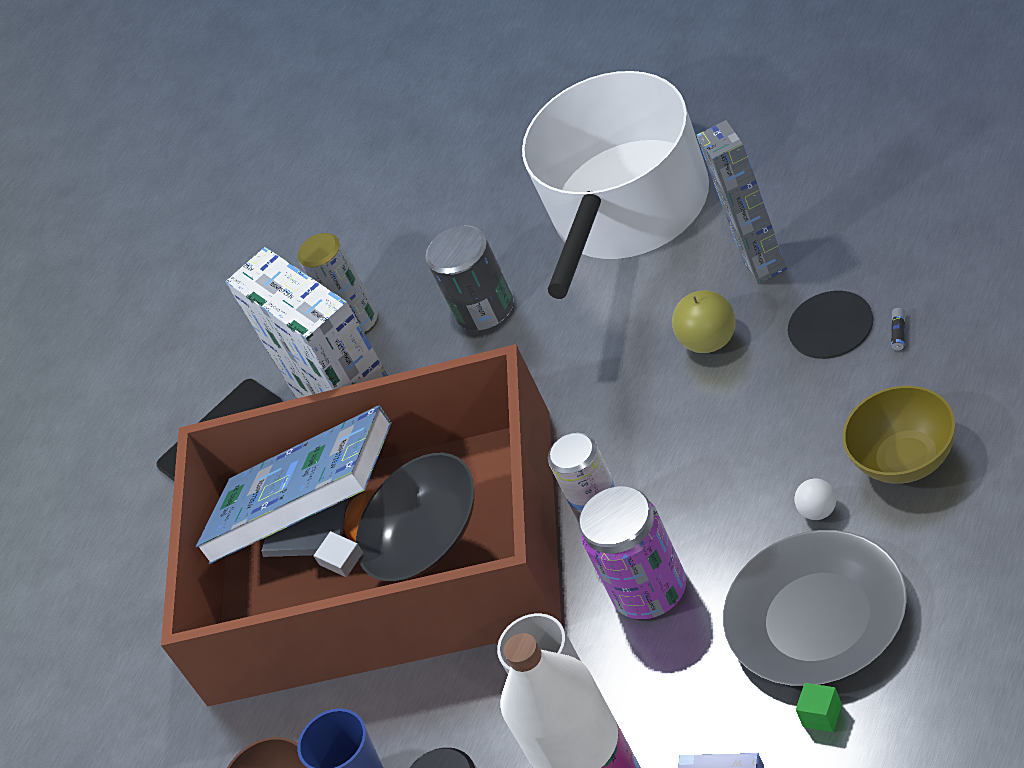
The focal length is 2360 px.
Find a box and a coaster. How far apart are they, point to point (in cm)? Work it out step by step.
Box: at (742, 201), depth ≈ 259.4 cm
Coaster: at (830, 324), depth ≈ 260.7 cm
Gap across the image ≈ 16.7 cm
Depth gap = 260.7 - 259.4 = 1.3 cm
Distance = sqrt(gap across the image^2 + depth gap^2) = sqrt(16.7^2 + 1.3^2) = 16.8 cm
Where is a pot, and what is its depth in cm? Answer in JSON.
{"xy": [610, 152], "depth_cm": 290.0}
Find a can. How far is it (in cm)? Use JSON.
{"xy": [337, 275], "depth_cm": 276.4}
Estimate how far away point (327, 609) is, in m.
2.424
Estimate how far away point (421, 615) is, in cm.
243.7
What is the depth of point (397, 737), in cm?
244.0
